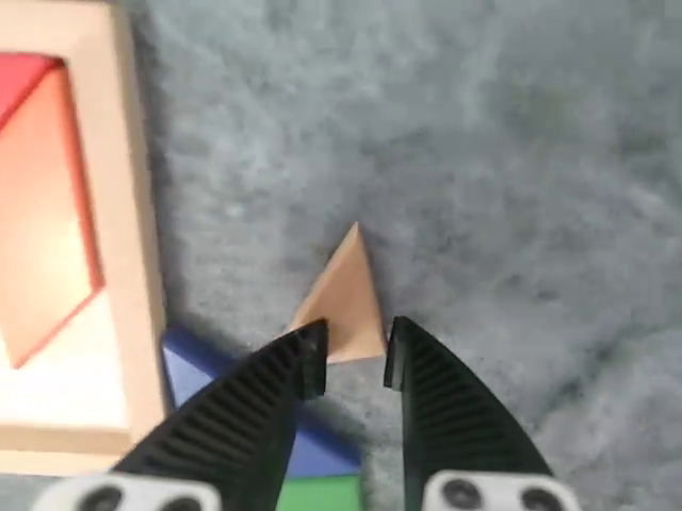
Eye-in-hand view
lens-to-tan triangle at pixel (343, 293) distance: 11.7 centimetres.
less depth (the surface at (606, 395) vs the surface at (166, 167)): The surface at (166, 167).
3D dist the surface at (47, 369) to the tan triangle at pixel (343, 293): 8.7 centimetres.
nearer to lens (the surface at (47, 369) / the surface at (35, 126)): The surface at (35, 126).
depth reading for the surface at (190, 50): 9.7 centimetres.
measured distance the surface at (190, 50) to the surface at (166, 167): 2.6 centimetres.
distance camera to the surface at (280, 201): 11.0 centimetres.
the surface at (377, 167) depth (from camera): 10.5 centimetres.
